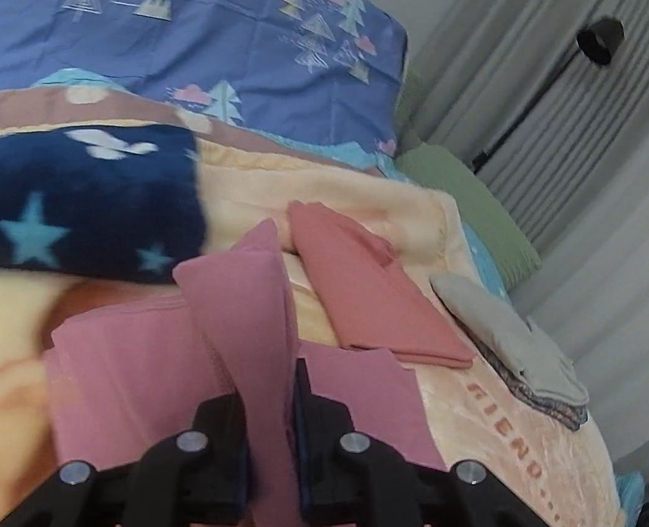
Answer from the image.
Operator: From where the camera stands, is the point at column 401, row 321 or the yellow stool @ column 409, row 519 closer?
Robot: Not found.
